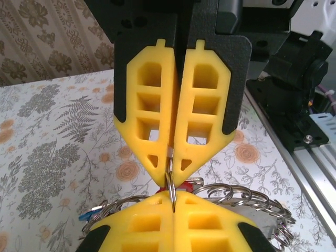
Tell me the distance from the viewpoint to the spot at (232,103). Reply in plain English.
About 3.3 inches.
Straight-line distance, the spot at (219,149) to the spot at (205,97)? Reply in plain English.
About 0.9 inches.
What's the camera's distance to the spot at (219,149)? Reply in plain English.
Maybe 3.5 inches.
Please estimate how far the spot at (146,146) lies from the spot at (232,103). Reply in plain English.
Somewhere around 1.6 inches.
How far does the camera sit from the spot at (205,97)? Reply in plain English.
The camera is 3.4 inches from the spot at (205,97).
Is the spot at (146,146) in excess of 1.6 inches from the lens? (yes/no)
yes
